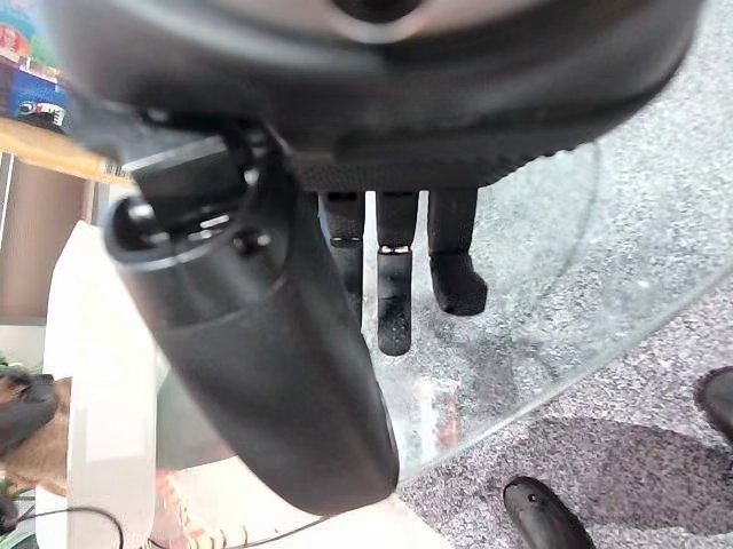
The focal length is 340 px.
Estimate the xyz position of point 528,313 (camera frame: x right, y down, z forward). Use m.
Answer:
(0.229, 0.042, 0.484)

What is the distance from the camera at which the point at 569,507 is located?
1.410 ft

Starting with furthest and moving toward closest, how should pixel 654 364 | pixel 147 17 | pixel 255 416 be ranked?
pixel 654 364
pixel 255 416
pixel 147 17

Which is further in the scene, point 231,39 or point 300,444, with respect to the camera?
point 300,444

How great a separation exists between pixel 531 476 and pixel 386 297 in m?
0.447

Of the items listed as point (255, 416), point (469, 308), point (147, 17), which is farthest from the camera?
point (469, 308)

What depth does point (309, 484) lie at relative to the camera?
8.0cm

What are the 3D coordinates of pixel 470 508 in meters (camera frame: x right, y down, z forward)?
(0.153, 0.326, 0.502)

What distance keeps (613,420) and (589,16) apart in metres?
0.492

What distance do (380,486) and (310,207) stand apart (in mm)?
74

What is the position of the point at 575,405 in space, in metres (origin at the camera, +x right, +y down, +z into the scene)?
(0.265, 0.153, 0.437)

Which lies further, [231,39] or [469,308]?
[469,308]

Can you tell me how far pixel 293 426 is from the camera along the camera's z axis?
0.071 m

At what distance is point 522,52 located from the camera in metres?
0.049

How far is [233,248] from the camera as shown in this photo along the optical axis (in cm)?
5.2

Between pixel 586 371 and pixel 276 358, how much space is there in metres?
0.481

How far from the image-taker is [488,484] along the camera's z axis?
49.2cm

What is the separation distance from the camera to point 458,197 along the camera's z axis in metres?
0.126

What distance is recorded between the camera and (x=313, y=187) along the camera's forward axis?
0.298ft

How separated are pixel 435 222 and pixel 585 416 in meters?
0.425

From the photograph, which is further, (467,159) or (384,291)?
(384,291)

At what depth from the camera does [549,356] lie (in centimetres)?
46.2
